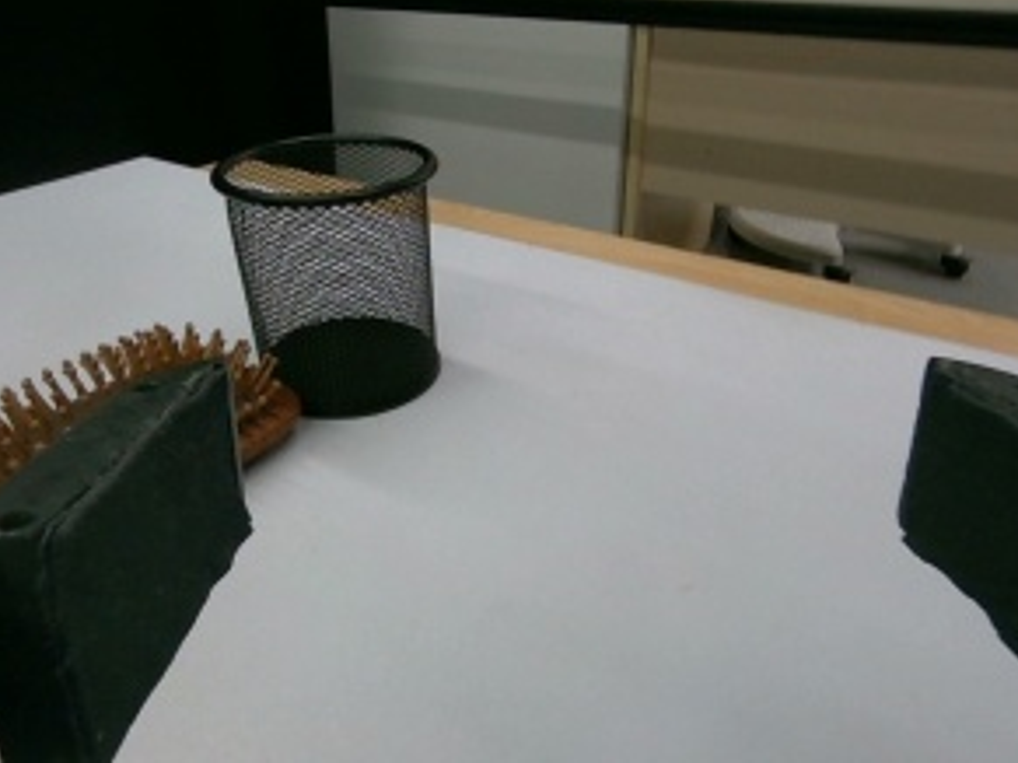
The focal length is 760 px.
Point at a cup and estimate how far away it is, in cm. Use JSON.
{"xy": [334, 271], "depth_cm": 29.1}
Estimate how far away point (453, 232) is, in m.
0.515
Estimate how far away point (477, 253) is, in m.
0.486
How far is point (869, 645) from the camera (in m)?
0.218
